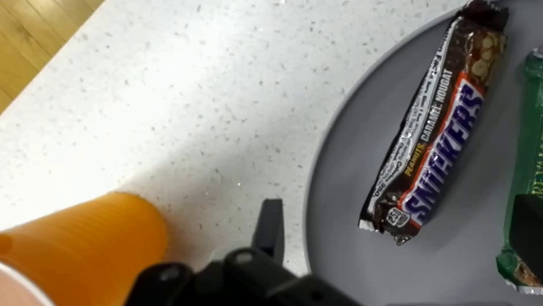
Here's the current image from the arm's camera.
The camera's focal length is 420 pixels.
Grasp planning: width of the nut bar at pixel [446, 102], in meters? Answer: 0.035
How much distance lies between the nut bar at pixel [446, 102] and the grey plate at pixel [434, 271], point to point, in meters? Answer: 0.112
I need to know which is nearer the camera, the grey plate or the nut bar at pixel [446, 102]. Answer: nut bar
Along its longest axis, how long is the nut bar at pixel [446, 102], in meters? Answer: 0.128
